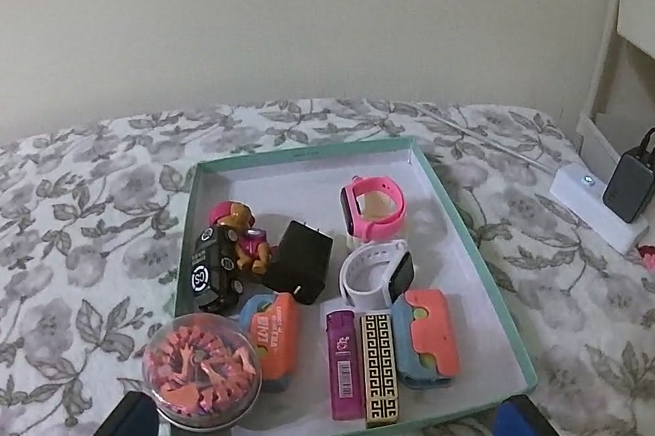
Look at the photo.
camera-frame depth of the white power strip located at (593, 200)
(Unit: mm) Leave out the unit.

349

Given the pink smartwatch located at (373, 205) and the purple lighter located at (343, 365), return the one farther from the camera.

pink smartwatch

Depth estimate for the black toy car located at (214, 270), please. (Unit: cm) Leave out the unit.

29

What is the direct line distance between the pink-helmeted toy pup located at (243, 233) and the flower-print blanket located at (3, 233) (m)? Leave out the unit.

0.34

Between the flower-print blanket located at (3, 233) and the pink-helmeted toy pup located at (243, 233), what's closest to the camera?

pink-helmeted toy pup

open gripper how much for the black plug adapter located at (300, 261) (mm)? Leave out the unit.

41

